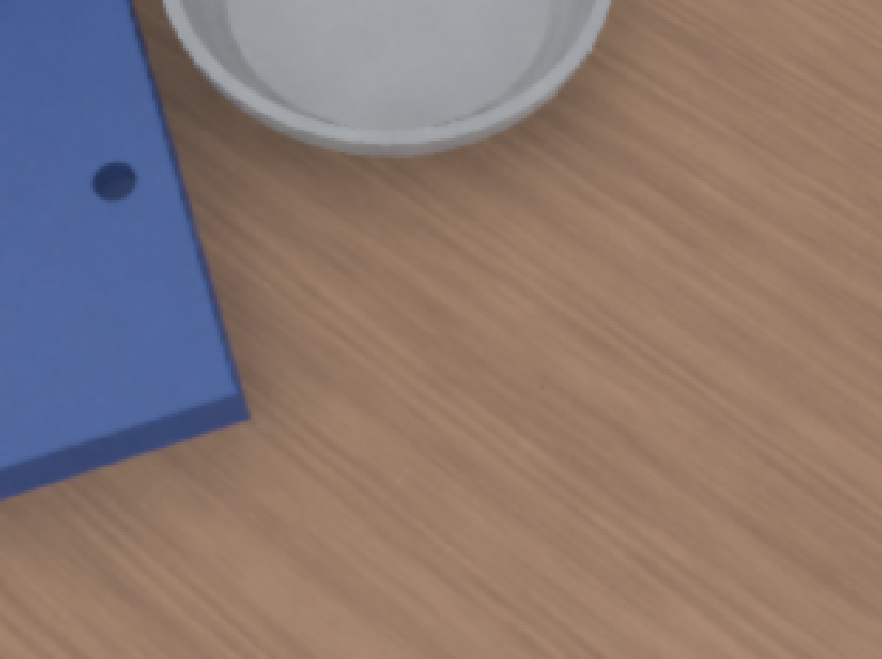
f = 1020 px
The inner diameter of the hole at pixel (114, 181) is 1.0cm.
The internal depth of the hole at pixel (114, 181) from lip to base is 0.7cm.
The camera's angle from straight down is 19°.
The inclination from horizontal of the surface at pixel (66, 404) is 0°.
